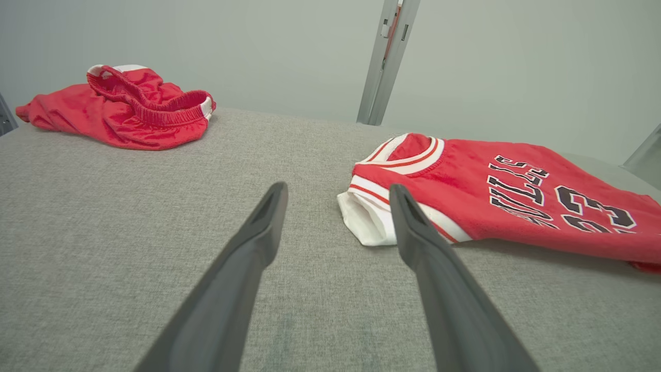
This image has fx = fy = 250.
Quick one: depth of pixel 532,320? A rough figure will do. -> That's 176 millimeters.
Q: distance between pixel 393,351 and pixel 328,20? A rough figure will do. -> That's roughly 621 millimeters.
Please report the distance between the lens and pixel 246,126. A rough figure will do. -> Around 331 millimeters.
